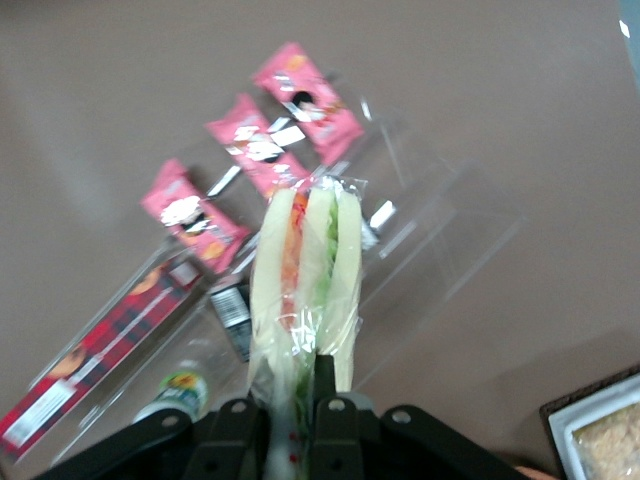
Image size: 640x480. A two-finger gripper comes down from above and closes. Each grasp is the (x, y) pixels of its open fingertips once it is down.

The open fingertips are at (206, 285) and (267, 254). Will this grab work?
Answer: No

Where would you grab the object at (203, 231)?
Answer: [[177, 238], [219, 194]]

